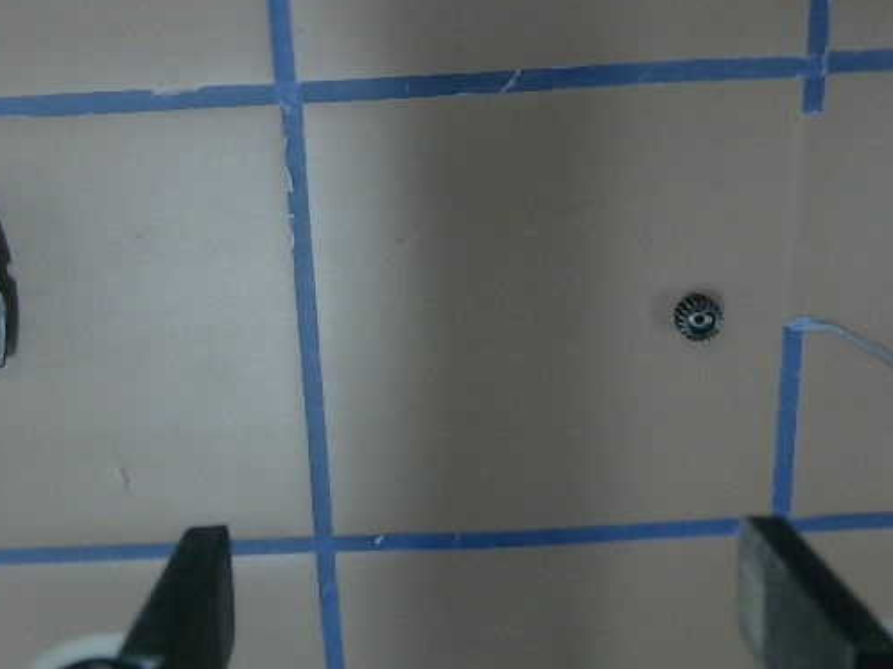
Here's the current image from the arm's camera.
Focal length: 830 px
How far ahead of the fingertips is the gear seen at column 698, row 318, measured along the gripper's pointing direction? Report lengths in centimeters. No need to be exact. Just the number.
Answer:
25
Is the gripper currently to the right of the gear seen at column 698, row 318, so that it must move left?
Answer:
nope
